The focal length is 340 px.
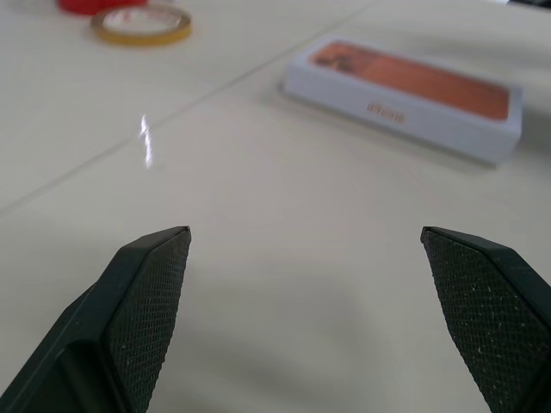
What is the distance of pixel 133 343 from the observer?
0.209 ft

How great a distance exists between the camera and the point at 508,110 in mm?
253

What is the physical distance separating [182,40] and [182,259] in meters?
0.350

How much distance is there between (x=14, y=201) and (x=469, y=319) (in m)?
0.222

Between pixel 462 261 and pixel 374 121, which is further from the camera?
pixel 374 121

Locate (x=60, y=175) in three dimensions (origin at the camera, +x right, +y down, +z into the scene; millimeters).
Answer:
(-132, -20, 206)

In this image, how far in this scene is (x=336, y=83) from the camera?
0.882ft

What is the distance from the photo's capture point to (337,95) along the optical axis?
27.4 cm

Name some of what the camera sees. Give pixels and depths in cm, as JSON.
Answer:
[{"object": "white box", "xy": [404, 111], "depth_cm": 25.4}]

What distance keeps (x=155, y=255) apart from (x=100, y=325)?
22 millimetres

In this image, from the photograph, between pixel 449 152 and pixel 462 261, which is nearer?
pixel 462 261

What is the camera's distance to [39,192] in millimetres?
194

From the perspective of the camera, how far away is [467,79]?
0.288 meters

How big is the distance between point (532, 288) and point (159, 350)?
0.258ft

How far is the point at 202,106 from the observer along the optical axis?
27.3cm

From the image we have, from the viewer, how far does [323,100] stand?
282 millimetres

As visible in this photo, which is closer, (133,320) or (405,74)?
(133,320)

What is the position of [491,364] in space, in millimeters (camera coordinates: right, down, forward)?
(45, 33, 70)
